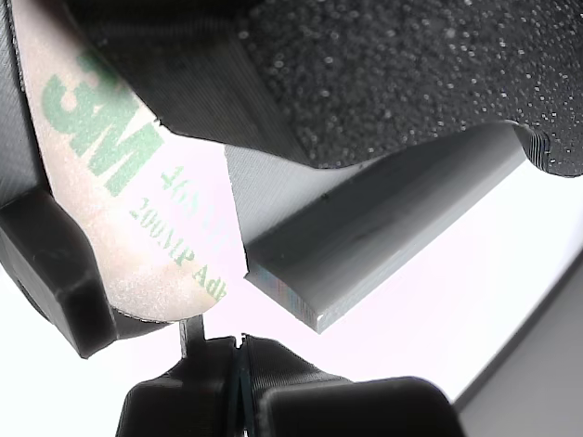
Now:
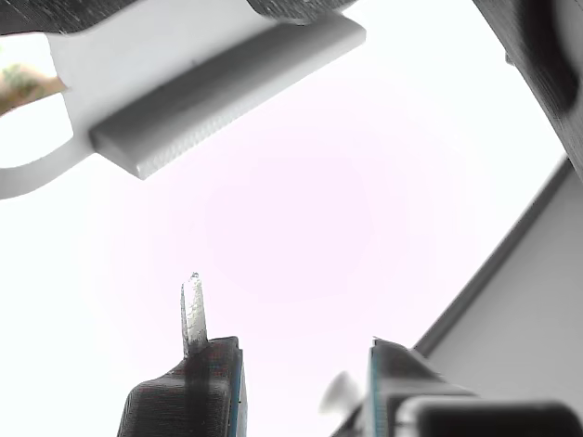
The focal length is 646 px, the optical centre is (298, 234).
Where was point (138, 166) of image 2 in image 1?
[318, 316]
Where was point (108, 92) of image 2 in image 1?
[270, 203]
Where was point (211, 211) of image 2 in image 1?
hidden
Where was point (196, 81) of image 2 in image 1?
[369, 194]
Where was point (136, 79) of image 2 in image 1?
[302, 187]
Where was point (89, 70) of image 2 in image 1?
[256, 175]
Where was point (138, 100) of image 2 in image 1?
[301, 214]
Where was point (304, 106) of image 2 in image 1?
hidden
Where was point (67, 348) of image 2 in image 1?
out of view
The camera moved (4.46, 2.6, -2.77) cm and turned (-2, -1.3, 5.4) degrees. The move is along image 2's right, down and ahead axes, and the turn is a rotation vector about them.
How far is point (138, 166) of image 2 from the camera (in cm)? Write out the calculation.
In image 1: (318, 316)
Lens distortion: small
With the camera's turn undone = (318, 316) rotated by (2, 1.3, -5.4) degrees = (339, 290)
Shift in x = 339 - 138 = 201 px
Pixels from centre = 339 - 298 = 41 px
Depth = (focal length * move right - pixels from centre * move ahead) / shift = (646 * 4.46 - 41 * (-2.77)) / 201 = (2881.16 - (-113.57)) / 201 = 2994.73 / 201 = 14.9 cm
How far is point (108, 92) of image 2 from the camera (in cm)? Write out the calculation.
In image 1: (270, 203)
Lens distortion: too large to triangulate
Depth: about 15.2 cm
